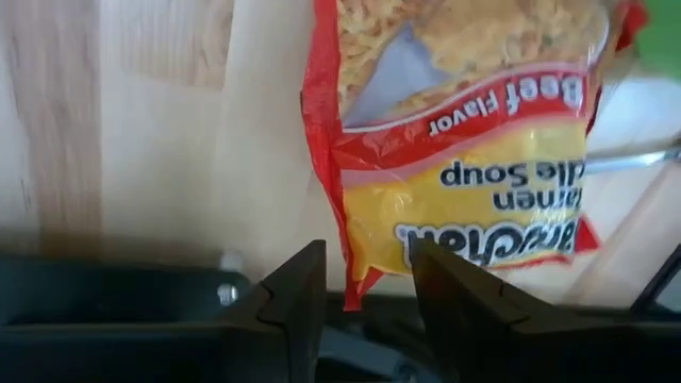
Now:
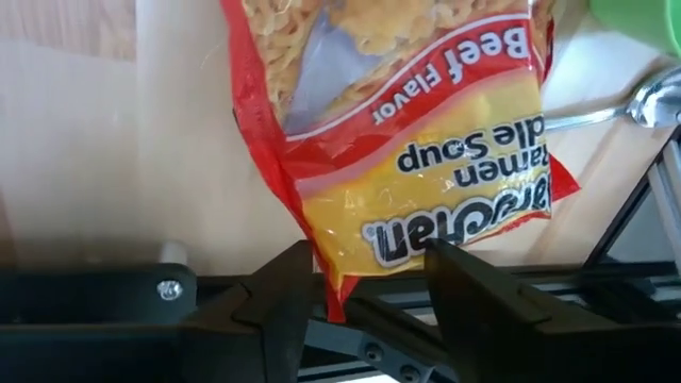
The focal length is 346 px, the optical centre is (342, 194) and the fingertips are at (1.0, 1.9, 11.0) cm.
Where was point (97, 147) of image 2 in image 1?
[179, 161]
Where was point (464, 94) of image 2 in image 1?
[516, 125]
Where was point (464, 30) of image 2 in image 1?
[528, 68]
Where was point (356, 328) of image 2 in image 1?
[391, 346]
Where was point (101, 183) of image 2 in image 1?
[179, 193]
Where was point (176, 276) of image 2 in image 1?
[233, 282]
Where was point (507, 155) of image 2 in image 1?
[545, 190]
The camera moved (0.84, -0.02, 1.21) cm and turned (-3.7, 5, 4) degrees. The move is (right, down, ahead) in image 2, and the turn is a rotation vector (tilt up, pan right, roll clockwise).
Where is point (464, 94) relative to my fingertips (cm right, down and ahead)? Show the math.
Same point in image 1: (516, 125)
Lens distortion: small, but the shift is too small to rely on once the turn is undone
Estimated depth: about 9.8 cm
Right of the camera = (x - centre x) * depth / focal length = (464 - 342) * 9.8 / 346 = 3.5 cm
Down from the camera = (y - centre y) * depth / focal length = (94 - 194) * 9.8 / 346 = -2.8 cm
Offset = (right, down, depth) - fingertips = (3.5, -2.8, 9.8) - (1.0, 1.9, 11.0) = (2.5, -4.7, -1.2) cm
Between the fingers? no
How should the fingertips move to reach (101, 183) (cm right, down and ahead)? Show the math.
Same point in image 1: (179, 193)
Lens distortion: small
With the camera's turn undone = (179, 193) rotated by (3.7, -5, -4) degrees = (140, 183)
Parallax in x = 140 - 101 = 39 px
Pixels from centre = 140 - 342 = -202 px
Depth = (focal length * move right - pixels from centre * move ahead) / parallax = (346 * 0.84 - (-202) * 1.21) / 39 = (290.64 - (-244.42)) / 39 = 535.06 / 39 = 13.7 cm
Right of the camera: about -9.7 cm
Down from the camera: about -0.5 cm
Offset = (right, down, depth) - fingertips = (-9.7, -0.5, 13.7) - (1.0, 1.9, 11.0) = (-10.7, -2.4, 2.7) cm
Between the fingers? no
